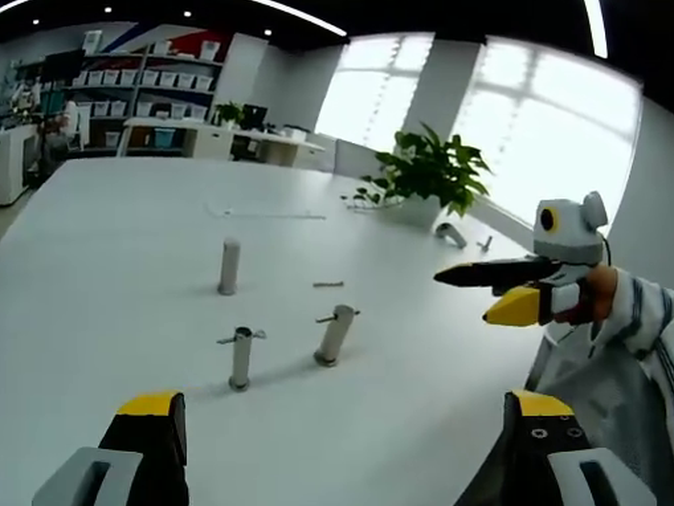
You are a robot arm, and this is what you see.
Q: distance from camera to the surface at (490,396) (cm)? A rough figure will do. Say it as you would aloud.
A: twenty-eight centimetres
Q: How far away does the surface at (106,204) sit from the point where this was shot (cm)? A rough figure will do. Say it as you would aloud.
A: forty-two centimetres
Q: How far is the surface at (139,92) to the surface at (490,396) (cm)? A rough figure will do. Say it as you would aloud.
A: five hundred twenty-two centimetres
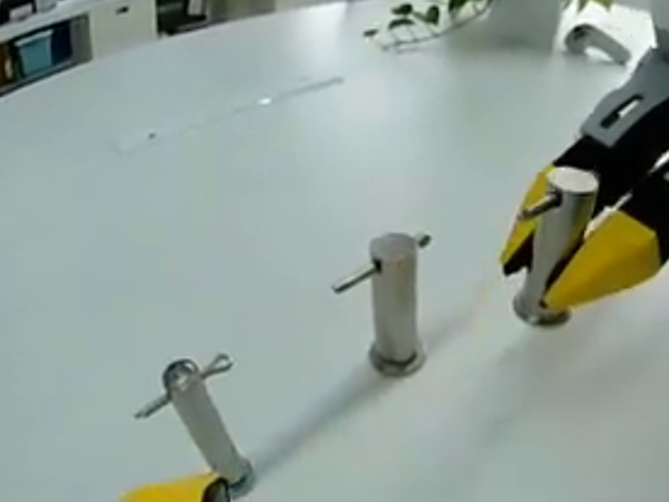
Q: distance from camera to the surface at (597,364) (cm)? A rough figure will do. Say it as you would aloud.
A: twenty-two centimetres
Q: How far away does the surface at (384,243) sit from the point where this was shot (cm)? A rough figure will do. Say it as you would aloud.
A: twenty-one centimetres
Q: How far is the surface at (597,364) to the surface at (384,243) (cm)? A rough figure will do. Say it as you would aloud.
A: twelve centimetres
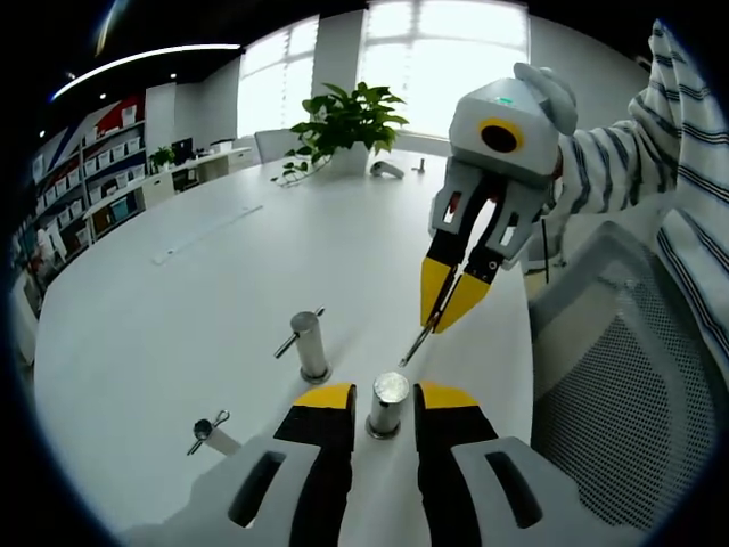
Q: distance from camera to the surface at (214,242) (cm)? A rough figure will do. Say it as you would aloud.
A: thirty-seven centimetres
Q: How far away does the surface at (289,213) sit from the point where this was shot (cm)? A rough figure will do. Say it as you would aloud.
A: forty-eight centimetres
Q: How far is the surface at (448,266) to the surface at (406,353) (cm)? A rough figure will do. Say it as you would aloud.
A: ten centimetres
